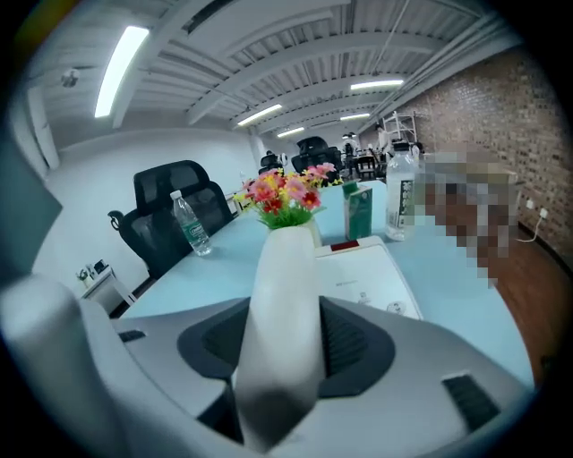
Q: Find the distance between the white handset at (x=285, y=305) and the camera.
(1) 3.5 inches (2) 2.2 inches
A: (1) 3.5 inches
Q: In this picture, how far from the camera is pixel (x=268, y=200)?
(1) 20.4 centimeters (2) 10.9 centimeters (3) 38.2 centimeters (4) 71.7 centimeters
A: (1) 20.4 centimeters
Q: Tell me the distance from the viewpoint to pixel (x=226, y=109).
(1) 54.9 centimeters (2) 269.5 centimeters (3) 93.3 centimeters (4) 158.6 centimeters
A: (2) 269.5 centimeters
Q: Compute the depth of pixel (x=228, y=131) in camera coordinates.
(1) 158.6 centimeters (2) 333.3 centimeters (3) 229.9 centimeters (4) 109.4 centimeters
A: (2) 333.3 centimeters
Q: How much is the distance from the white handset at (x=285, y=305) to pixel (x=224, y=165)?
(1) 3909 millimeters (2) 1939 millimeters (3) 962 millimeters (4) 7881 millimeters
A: (1) 3909 millimeters
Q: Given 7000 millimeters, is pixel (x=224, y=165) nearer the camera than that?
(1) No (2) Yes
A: (2) Yes
